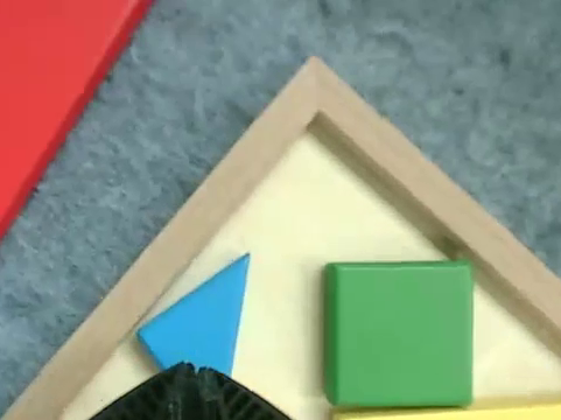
Quick check: the green square at column 397, row 317 wider than 6 centimetres?
No
Not the pixel distance, the real one: how far is the small light-blue triangle at column 195, row 331 from the green square at column 397, row 317? Report lengths in cm. Write numbers in words.
Five centimetres
